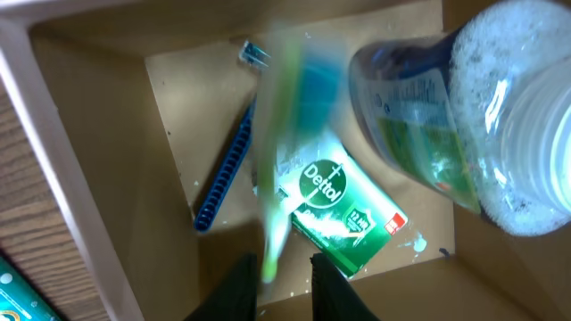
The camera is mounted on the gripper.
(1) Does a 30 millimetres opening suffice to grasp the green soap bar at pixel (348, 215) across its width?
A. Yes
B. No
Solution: B
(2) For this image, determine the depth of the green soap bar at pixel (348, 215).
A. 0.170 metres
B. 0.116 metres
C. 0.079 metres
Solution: A
